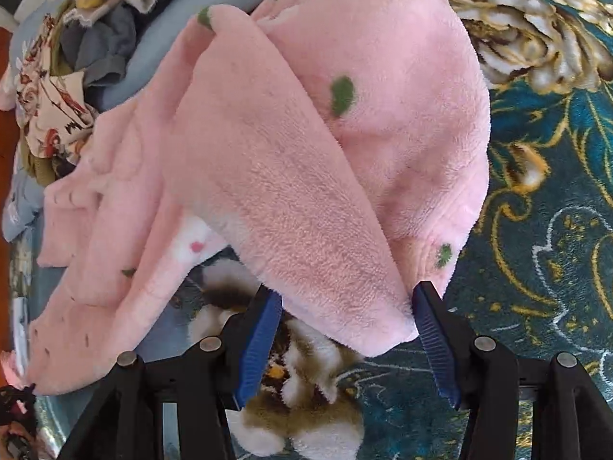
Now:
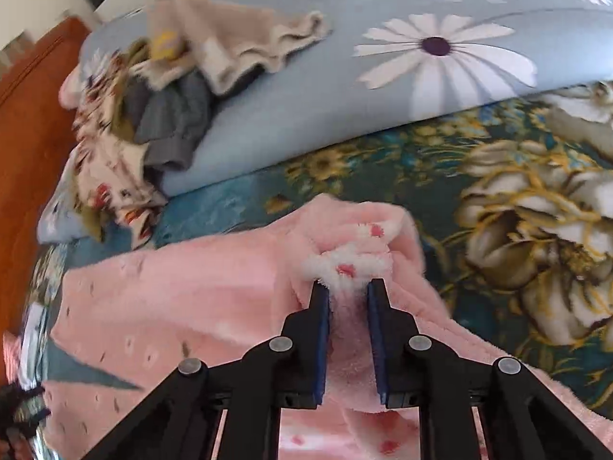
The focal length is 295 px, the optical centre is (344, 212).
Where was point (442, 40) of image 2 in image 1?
out of view
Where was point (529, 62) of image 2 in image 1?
out of view
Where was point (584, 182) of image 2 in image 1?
out of view
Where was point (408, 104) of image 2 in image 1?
out of view
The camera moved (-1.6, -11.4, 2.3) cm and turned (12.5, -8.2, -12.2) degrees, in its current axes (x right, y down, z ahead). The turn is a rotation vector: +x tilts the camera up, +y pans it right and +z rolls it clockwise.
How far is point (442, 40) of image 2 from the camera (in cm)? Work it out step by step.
Match in image 1: out of view, so can't triangulate
Depth by eye ~ 27.9 cm
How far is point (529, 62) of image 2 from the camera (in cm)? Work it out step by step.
Match in image 1: out of view, so can't triangulate
Depth by eye ~ 23.6 cm
